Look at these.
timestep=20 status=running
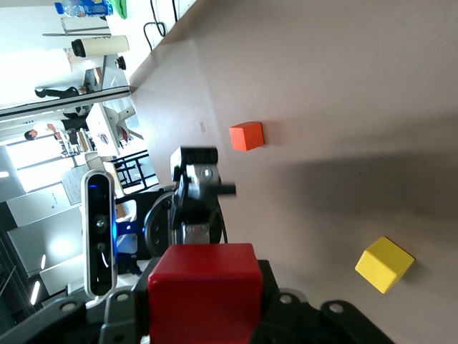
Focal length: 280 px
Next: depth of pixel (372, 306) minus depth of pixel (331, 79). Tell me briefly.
by 0.071 m
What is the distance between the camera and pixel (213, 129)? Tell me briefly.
Approximately 0.734 m.
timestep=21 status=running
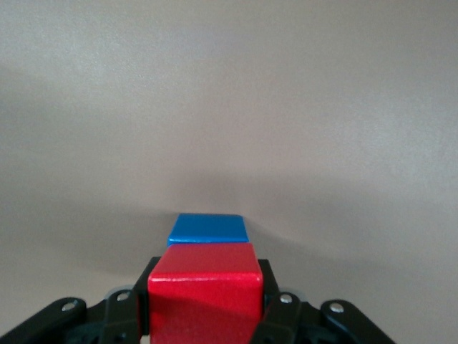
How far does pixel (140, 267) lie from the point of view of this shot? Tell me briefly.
About 0.213 m.
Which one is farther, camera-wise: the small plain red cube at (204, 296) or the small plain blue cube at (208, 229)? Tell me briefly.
Probably the small plain blue cube.
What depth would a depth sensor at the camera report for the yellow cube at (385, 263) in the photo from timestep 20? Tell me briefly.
It's about 0.370 m away.
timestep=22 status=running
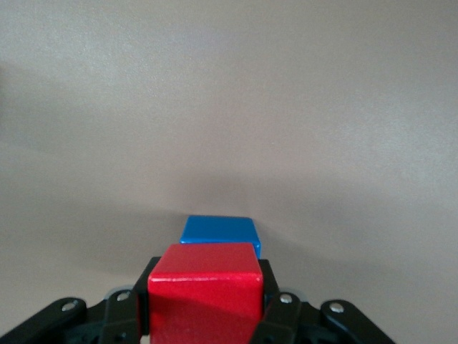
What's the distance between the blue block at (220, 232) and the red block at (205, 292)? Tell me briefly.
roughly 0.058 m
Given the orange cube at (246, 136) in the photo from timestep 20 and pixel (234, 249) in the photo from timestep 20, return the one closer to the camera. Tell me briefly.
Pixel (234, 249) in the photo from timestep 20 is the nearer one.
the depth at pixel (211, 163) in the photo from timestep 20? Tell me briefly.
The camera is 0.246 m from pixel (211, 163) in the photo from timestep 20.
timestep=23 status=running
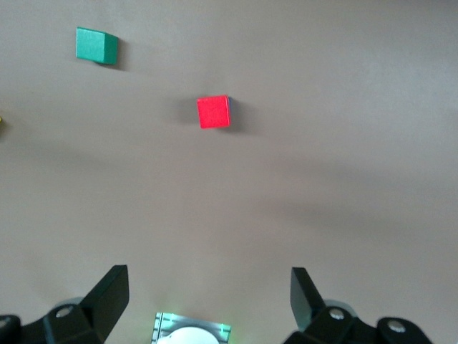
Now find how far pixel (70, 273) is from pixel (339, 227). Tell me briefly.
I get 0.638 m.
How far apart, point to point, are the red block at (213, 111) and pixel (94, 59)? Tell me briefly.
Somewhere around 0.225 m.
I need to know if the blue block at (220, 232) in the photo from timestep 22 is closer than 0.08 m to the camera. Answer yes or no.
No.
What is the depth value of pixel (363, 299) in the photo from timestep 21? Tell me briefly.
It's about 0.228 m away.
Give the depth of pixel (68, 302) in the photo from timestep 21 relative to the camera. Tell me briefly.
The depth is 0.110 m.
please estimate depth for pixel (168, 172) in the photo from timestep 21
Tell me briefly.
Roughly 0.204 m.
